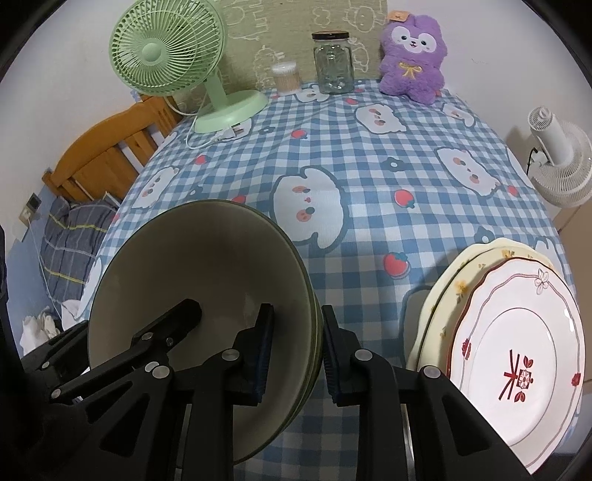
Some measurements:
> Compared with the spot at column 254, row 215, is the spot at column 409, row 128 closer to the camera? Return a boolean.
false
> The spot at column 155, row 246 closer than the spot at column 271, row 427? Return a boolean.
false
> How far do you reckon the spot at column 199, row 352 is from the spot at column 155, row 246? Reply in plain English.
The spot at column 199, row 352 and the spot at column 155, row 246 are 2.9 inches apart.
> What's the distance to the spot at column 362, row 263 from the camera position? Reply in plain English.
From the viewpoint of this photo, the spot at column 362, row 263 is 7.5 inches away.
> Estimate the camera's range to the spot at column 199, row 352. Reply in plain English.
Along the camera's viewing axis, the spot at column 199, row 352 is 5.1 inches out.
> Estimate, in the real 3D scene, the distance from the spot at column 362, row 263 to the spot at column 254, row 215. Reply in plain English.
The estimated distance from the spot at column 254, row 215 to the spot at column 362, row 263 is 4.7 inches.
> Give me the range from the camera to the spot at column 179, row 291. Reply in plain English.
From where the picture was taken, the spot at column 179, row 291 is about 5.2 inches away.
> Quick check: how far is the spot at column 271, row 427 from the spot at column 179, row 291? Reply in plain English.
The direct distance between the spot at column 271, row 427 and the spot at column 179, row 291 works out to 4.0 inches.
